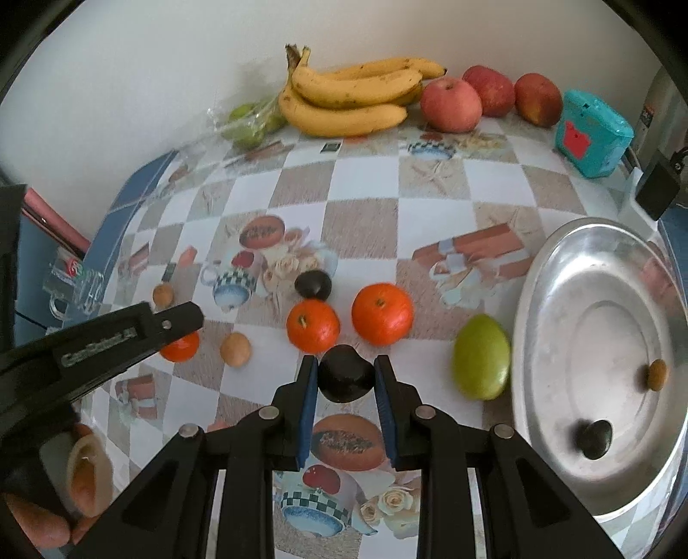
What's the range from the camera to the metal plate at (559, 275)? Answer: 0.152 meters
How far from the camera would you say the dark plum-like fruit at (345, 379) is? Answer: 0.112 meters
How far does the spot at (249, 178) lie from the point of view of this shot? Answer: 0.291 meters
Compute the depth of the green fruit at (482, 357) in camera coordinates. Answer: 0.128 meters
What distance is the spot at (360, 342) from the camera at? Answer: 0.184 meters
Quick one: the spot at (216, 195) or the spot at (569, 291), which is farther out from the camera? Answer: the spot at (216, 195)
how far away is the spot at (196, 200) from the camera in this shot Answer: 0.304 meters
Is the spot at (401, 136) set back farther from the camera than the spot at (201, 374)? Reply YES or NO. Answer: YES
